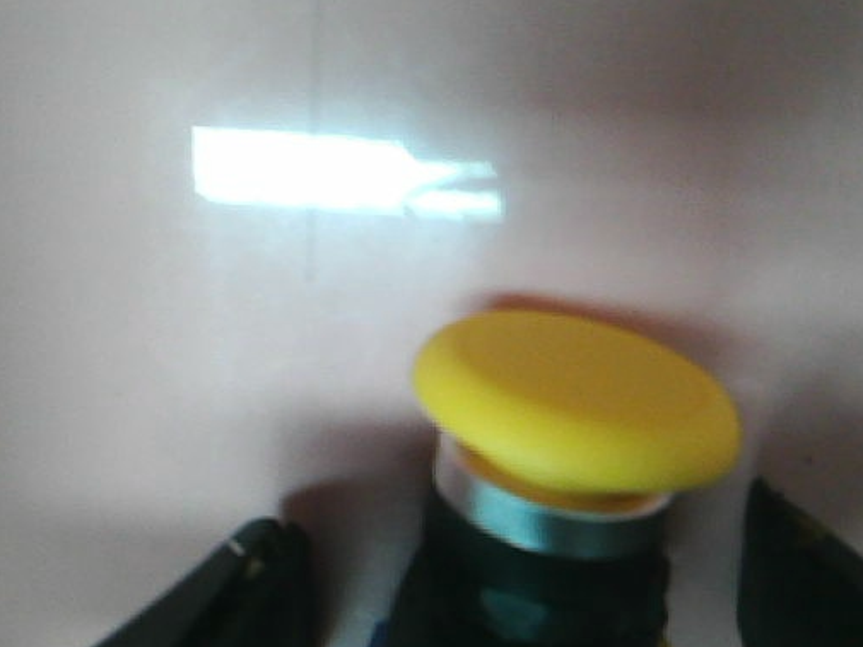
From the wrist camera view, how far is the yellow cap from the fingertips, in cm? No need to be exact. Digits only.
4
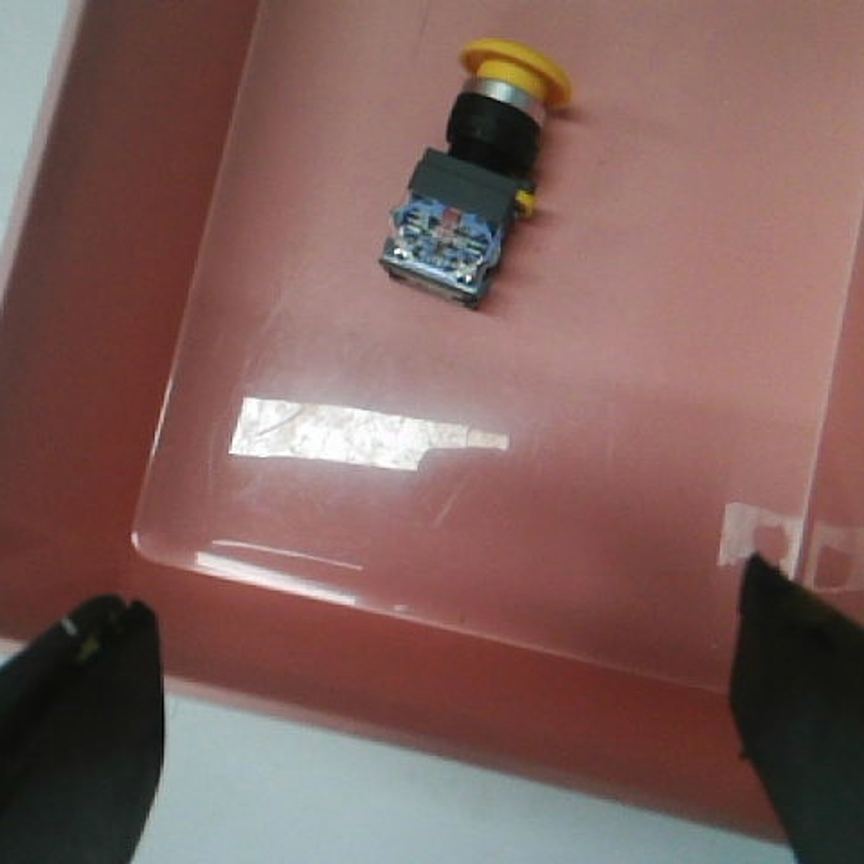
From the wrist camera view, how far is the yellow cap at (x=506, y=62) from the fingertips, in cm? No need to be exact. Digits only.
22
